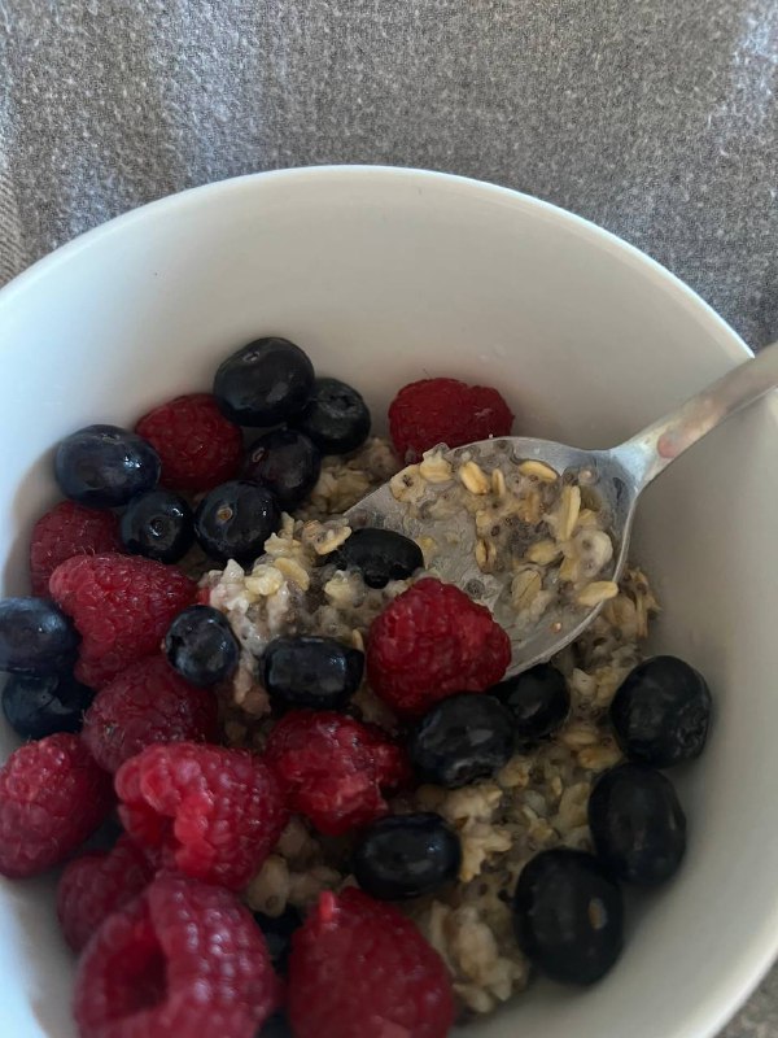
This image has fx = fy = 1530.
The blueberry near 568,916 — depth?
1. 116mm
2. 192mm
2
Give me the depth of the raspberry near 202,810.
1. 189mm
2. 85mm
3. 282mm
4. 127mm
1
In the actual world, the raspberry near 202,810 is how far from the spot at pixel 258,0?
1. 121mm
2. 61mm
1
Calculate the distance from the blueberry near 568,916 to the spot at pixel 69,434.
1. 102mm
2. 171mm
3. 285mm
1
If I'm looking through this camera, how far away is the spot at pixel 671,588?
1. 228mm
2. 516mm
3. 343mm
4. 776mm
1
Give me the range from the camera to the spot at pixel 258,0.
1. 327mm
2. 229mm
2
